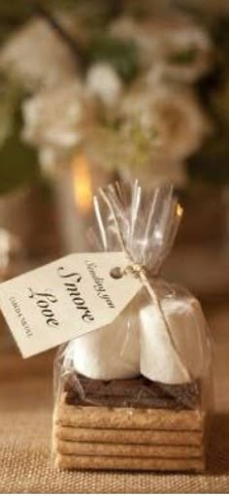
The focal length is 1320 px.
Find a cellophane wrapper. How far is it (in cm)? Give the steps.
Location: (142, 323)
Edge pixels: (136, 181), (138, 407)
Size in pixels = sqrt((138 - 136)**2 + (407 - 181)**2) = 226 px
True size ~ 9.7 cm
Distance from the camera = focal length * true size / size in pixels = 1320 * 9.7 / 226 = 56.7 cm
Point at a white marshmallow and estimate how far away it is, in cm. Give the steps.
Location: (182, 340)
Edge pixels: (168, 383), (178, 299)
Size in pixels = sqrt((178 - 168)**2 + (383 - 299)**2) = 85 px
True size ~ 3.6 cm
Distance from the camera = focal length * true size / size in pixels = 1320 * 3.6 / 85 = 55.9 cm
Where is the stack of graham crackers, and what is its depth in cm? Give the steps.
Location: (127, 427)
Edge pixels: (53, 421), (203, 433)
Size in pixels = sqrt((203 - 53)**2 + (433 - 421)**2) = 150 px
True size ~ 6.4 cm
Distance from the camera = focal length * true size / size in pixels = 1320 * 6.4 / 150 = 56.3 cm
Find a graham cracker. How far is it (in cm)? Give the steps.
Location: (129, 462)
Edge pixels: (55, 462), (203, 464)
Size in pixels = sqrt((203 - 55)**2 + (464 - 462)**2) = 148 px
True size ~ 6.4 cm
Distance from the camera = focal length * true size / size in pixels = 1320 * 6.4 / 148 = 57.1 cm
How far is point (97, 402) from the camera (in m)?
0.566
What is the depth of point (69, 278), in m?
0.581
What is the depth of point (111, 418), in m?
0.565
